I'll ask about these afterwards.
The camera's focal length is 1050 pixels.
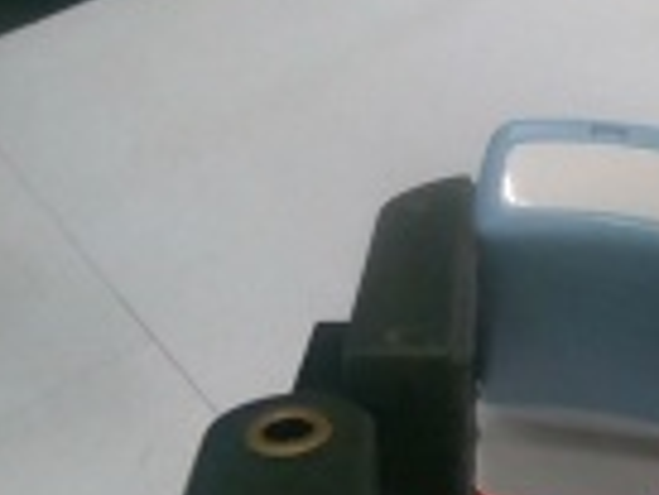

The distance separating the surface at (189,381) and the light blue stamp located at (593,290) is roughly 215 mm.
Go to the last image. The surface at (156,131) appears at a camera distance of 403 mm.
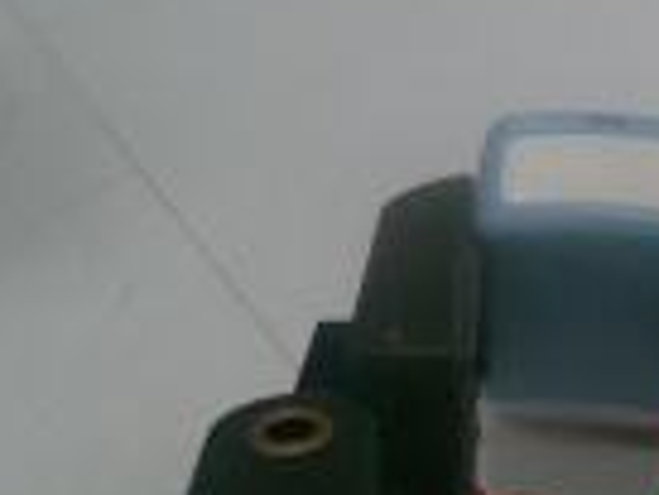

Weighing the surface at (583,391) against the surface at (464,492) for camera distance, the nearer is the surface at (464,492).
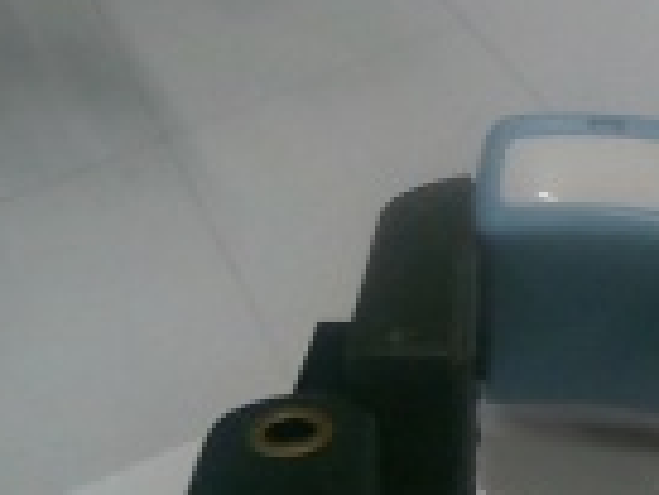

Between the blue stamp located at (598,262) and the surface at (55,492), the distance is 162 mm.
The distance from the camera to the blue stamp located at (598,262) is 89 mm.
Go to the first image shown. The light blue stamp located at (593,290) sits 89 mm from the camera.
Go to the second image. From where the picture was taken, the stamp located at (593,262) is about 89 mm away.
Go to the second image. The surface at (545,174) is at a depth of 91 mm.
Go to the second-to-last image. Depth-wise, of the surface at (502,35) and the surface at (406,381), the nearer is the surface at (406,381).
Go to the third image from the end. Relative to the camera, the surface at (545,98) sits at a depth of 362 mm.
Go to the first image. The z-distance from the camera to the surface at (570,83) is 365 mm.
